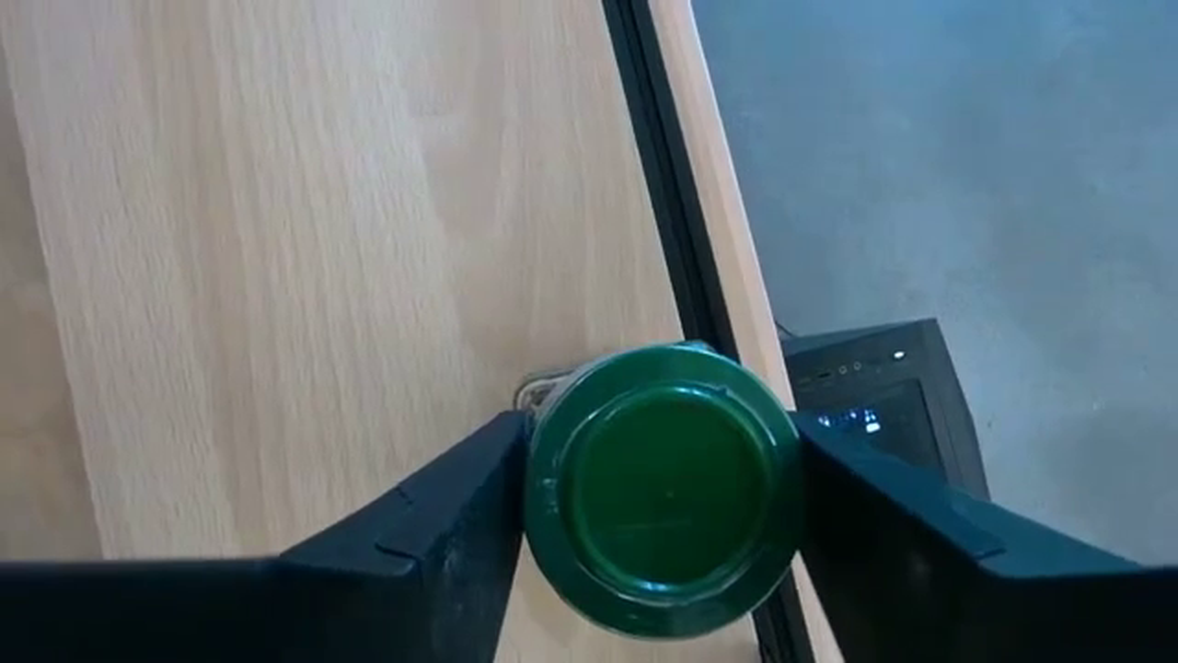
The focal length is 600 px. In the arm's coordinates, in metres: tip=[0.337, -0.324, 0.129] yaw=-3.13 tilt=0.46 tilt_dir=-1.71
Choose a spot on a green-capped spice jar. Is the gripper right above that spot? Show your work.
Green-capped spice jar: at (665, 488)
Spot straight below the gripper: (657, 434)
Error right in the picture ≈ -0.002 m
Error up in the picture ≈ -0.007 m
Picture right, in the arm's axes = (cos(yaw), sin(yaw)) = (cos(-3.13), sin(-3.13)) = (-1.000, -0.012)
Picture up, in the arm's axes = (-sin(yaw), cos(yaw)) = (0.012, -1.000)
Move = error right × picture right + error up × picture up = -0.002 × (-1.000, -0.012) + (-0.007) × (0.012, -1.000) = (0.002, 0.007) m
New position = tip + move = (0.337, -0.324) + (0.002, 0.007) = (0.339, -0.317) m
Distance to move = √(0.002² + 0.007²) = 0.007 m
Lined up (within 0.02 m)? 0.007 < 0.02, so yes
